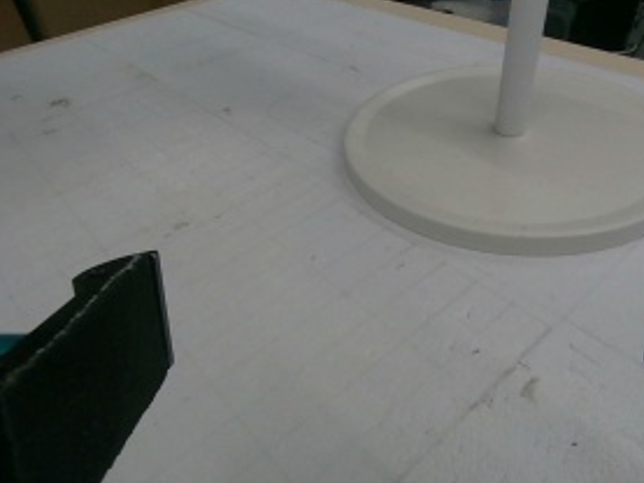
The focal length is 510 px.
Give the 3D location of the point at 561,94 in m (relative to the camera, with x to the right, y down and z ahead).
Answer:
(0.162, -0.100, 0.332)

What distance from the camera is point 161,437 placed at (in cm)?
18.2

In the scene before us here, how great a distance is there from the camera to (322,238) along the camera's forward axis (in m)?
0.260

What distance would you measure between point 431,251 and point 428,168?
6.0 centimetres

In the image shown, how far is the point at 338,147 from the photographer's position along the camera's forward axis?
0.331 m

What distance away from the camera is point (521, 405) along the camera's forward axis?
17.4cm

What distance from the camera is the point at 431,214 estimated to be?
247 millimetres

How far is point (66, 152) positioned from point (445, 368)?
0.306 m

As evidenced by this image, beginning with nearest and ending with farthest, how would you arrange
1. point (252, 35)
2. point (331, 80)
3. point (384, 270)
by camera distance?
point (384, 270) < point (331, 80) < point (252, 35)

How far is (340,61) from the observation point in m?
0.450

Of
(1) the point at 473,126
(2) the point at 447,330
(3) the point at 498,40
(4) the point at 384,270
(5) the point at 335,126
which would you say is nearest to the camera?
(2) the point at 447,330

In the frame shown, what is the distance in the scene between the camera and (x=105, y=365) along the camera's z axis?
7.5 centimetres

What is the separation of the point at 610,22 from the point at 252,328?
1851mm

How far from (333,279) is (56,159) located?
0.236 metres

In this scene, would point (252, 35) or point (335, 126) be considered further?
point (252, 35)

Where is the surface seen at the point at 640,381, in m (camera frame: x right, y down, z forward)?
(0.115, 0.051, 0.174)

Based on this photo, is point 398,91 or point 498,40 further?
point 498,40

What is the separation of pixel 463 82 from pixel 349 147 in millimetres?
119

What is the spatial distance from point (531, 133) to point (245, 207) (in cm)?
17.4

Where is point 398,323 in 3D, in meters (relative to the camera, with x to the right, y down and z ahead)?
(0.032, 0.035, 0.210)

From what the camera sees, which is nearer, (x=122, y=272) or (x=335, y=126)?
(x=122, y=272)

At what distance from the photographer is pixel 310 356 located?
202 mm

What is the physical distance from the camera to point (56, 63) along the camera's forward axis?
0.511 m
